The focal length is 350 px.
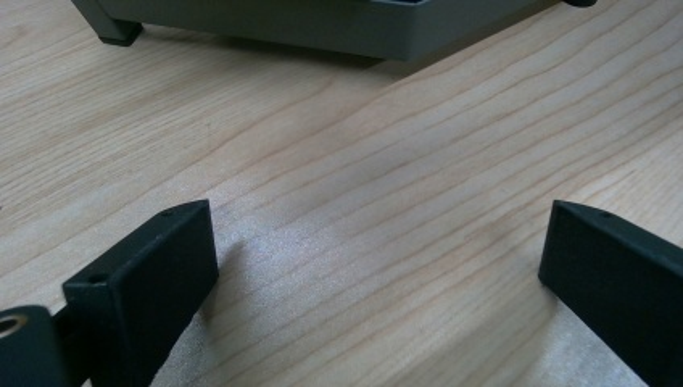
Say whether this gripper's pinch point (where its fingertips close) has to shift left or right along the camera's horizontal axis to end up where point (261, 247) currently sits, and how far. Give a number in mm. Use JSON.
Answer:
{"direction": "left", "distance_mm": 31}

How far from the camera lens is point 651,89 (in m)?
0.124

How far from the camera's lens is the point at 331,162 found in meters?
0.104

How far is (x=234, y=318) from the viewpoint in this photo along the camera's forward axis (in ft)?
0.278

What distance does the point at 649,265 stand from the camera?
60 mm

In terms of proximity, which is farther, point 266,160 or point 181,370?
point 266,160

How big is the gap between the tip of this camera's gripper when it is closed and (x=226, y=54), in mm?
74

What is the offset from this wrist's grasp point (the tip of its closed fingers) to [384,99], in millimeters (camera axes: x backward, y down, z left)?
(-2, -37, -4)

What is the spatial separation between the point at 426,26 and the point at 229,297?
9.1 centimetres

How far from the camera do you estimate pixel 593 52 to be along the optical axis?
0.131 meters

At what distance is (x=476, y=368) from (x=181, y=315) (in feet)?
0.224

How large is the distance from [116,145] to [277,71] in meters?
0.054

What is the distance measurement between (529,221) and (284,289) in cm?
7.1

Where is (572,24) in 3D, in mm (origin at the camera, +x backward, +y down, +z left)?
(-136, -66, -91)

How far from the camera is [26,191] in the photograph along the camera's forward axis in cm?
9.5

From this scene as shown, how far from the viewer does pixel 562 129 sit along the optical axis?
11.4 cm

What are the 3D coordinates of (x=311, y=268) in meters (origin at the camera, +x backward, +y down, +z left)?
(-0.091, 0.020, 0.007)

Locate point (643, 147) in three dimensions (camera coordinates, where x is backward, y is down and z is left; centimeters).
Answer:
(-11.4, -1.5, -10.0)

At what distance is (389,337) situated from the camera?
8.5 centimetres

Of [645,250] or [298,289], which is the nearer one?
[645,250]

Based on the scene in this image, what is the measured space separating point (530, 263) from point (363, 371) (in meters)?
0.054

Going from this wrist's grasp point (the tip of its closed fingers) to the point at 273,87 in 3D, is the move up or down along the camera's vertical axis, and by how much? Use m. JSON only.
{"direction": "up", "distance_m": 0.041}

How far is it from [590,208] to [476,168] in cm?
3.4

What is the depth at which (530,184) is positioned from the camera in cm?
10.5

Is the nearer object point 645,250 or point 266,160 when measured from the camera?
point 645,250
